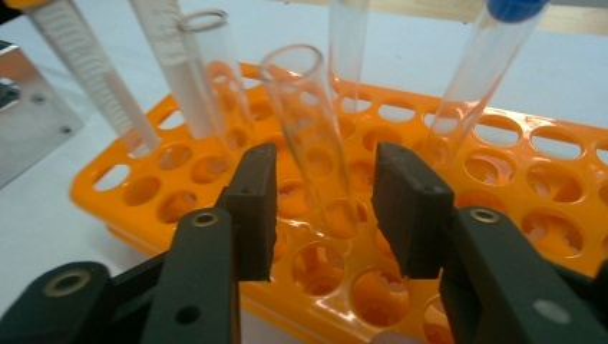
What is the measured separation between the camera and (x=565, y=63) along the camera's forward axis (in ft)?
0.764

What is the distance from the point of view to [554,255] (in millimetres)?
103

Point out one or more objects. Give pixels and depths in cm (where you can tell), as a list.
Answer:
- graduated tube [92, 79]: 13.1 cm
- blue-capped tube [481, 79]: 9.5 cm
- uncapped clear tube [309, 122]

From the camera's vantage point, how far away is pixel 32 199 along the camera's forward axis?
0.217 metres

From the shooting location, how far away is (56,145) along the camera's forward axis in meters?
0.250

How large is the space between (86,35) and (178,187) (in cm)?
7.0

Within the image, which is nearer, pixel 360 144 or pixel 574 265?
pixel 574 265

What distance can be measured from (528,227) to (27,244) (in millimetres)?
266

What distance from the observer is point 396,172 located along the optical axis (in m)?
0.084

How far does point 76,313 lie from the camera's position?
0.049m

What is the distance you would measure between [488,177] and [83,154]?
0.274m

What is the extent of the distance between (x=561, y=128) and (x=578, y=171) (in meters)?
0.024

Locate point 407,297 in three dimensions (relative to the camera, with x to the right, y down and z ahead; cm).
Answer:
(3.3, 4.0, 9.8)

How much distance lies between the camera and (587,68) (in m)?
0.227

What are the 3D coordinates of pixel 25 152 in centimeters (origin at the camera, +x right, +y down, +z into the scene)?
(-21.0, -1.4, 23.3)

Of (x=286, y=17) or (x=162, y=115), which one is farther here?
(x=286, y=17)

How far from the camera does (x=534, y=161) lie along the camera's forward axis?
4.90 inches

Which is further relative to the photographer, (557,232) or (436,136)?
(436,136)
